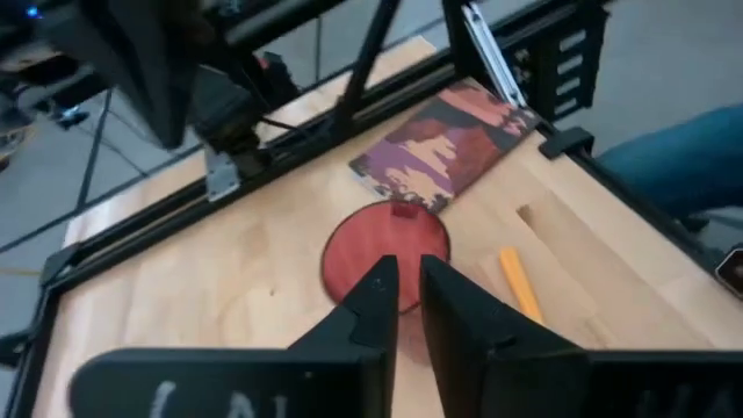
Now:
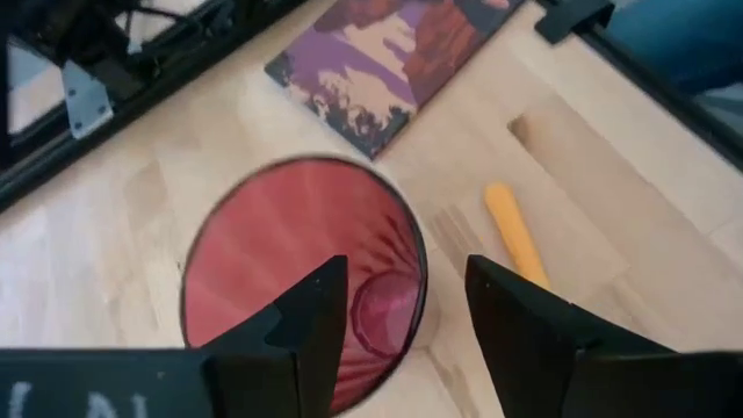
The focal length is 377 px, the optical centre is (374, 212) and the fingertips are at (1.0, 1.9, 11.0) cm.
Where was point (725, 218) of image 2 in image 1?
[669, 278]
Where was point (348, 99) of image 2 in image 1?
[406, 187]
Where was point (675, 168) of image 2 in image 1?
[635, 246]
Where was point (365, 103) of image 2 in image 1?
[417, 191]
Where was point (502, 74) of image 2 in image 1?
[514, 177]
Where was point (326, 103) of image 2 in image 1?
[390, 189]
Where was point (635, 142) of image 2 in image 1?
[608, 227]
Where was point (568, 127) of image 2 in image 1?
[559, 214]
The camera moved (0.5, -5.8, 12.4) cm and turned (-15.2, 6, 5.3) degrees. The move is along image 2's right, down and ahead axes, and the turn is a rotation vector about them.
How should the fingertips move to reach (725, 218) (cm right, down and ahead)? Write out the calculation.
Match in image 1: (669, 278)
Lens distortion: small
With the camera's turn undone = (669, 278) rotated by (15.2, -6, -5.3) degrees = (610, 152)
Disparity in x = 610 - 725 = -115 px
Pixels from centre = 610 - 374 = 236 px
Depth = (focal length * move right - pixels from centre * move ahead) / disparity = (377 * 0.5 - 236 * 12.4) / (-115) = (188.5 - 2926.4) / (-115) = -2737.9 / (-115) = 23.8 cm
Right of the camera ~ 22.5 cm
Down from the camera ~ 0.4 cm
From the fingertips = (right, down, depth) - fingertips = (22.5, 0.4, 23.8) - (1.0, 1.9, 11.0) = (21.5, -1.5, 12.8) cm
Is that point where the fingertips would close? no
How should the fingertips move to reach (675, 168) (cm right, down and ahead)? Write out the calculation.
Match in image 1: (635, 246)
Lens distortion: small
With the camera's turn undone = (635, 246) rotated by (15.2, -6, -5.3) degrees = (582, 125)
Disparity in x = 582 - 675 = -93 px
Pixels from centre = 582 - 374 = 208 px
Depth = (focal length * move right - pixels from centre * move ahead) / disparity = (377 * 0.5 - 208 * 12.4) / (-93) = (188.5 - 2579.2) / (-93) = -2390.7 / (-93) = 25.7 cm
Right of the camera ~ 20.8 cm
Down from the camera ~ -3.0 cm
From the fingertips = (right, down, depth) - fingertips = (20.8, -3.0, 25.7) - (1.0, 1.9, 11.0) = (19.8, -4.9, 14.7) cm
Is that point where the fingertips would close? no
